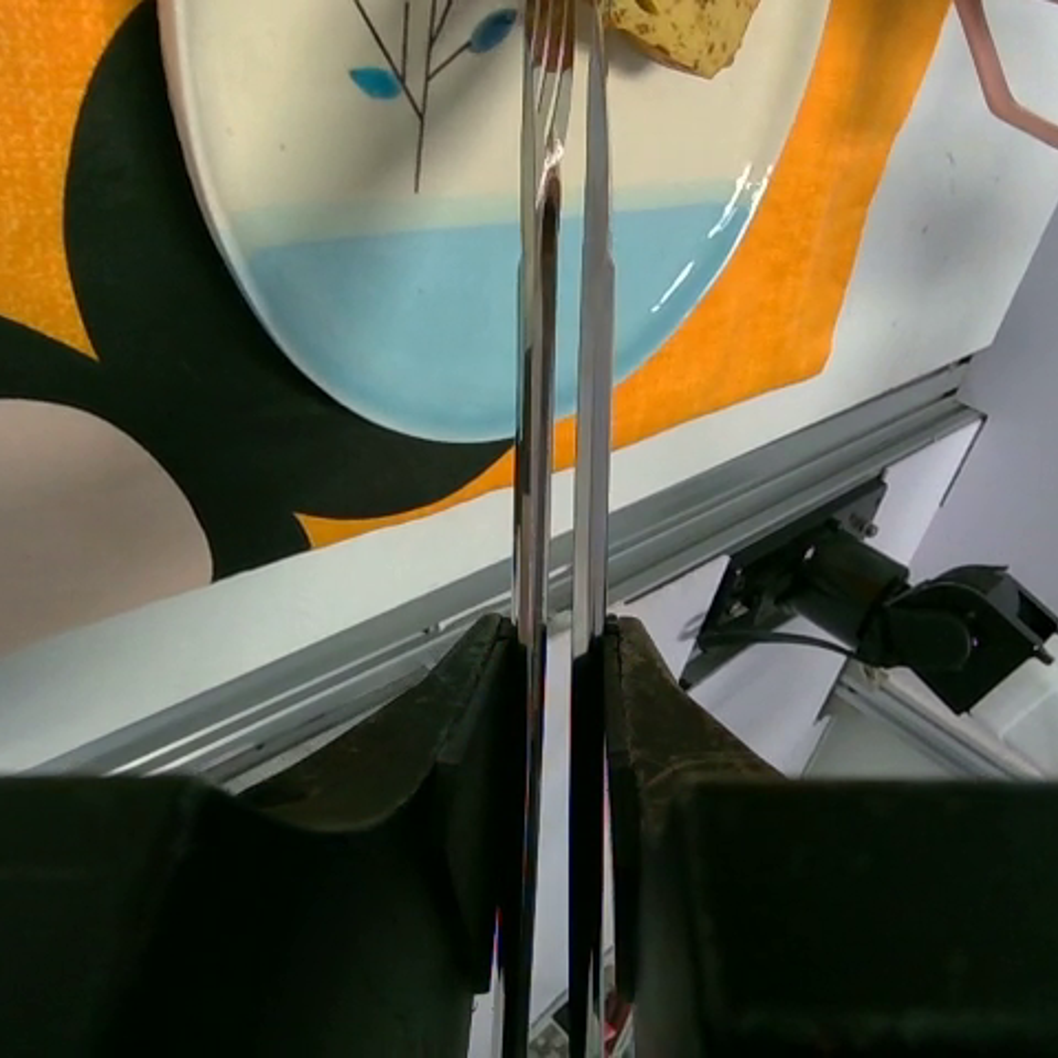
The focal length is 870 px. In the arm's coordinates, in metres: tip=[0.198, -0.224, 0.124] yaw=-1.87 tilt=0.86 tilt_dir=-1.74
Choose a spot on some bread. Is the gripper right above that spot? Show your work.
Bread: pixel (693, 34)
Where the gripper would land: (227, 397)
Gap right in the picture ≈ 0.124 m
Gap up in the picture ≈ 0.056 m
Picture right, in the arm's axes = (cos(yaw), sin(yaw)) = (cos(-1.87), sin(-1.87)) = (-0.295, -0.956)
Picture up, in the arm's axes = (-sin(yaw), cos(yaw)) = (0.956, -0.295)
Move = gap right · picture right + gap up · picture up = 0.124 · (-0.295, -0.956) + 0.056 · (0.956, -0.295) = (0.017, -0.135) m
New position = tip + move = (0.198, -0.224) + (0.017, -0.135) = (0.215, -0.359) m
Length of the move = √(0.017² + (-0.135)²) = 0.136 m
Lined up (within 0.02 m)? 0.136 ≥ 0.02, so no
